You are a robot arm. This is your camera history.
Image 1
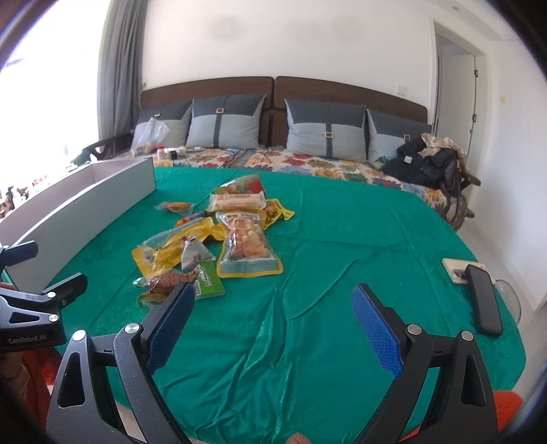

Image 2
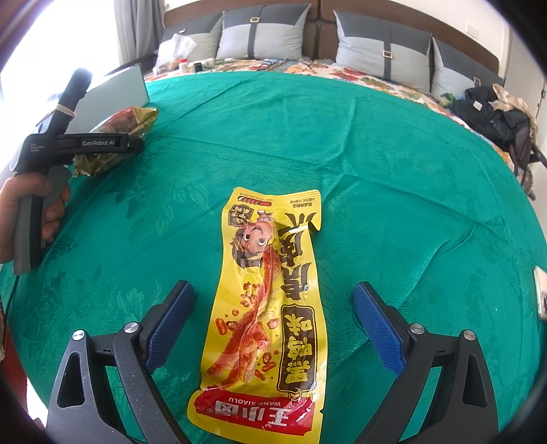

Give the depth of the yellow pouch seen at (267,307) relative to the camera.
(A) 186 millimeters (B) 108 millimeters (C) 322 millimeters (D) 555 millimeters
B
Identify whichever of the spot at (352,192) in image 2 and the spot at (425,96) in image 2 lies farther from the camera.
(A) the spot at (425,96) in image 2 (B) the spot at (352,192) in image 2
A
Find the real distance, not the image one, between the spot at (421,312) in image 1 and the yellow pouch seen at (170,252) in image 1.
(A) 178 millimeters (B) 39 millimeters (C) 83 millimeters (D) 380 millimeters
D
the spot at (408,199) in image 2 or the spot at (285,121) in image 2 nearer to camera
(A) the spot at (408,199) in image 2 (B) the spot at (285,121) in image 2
A
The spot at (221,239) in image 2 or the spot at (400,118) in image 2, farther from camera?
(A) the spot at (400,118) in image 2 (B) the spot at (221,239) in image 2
A
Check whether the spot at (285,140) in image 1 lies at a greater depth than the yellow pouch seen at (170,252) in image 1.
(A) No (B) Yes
B
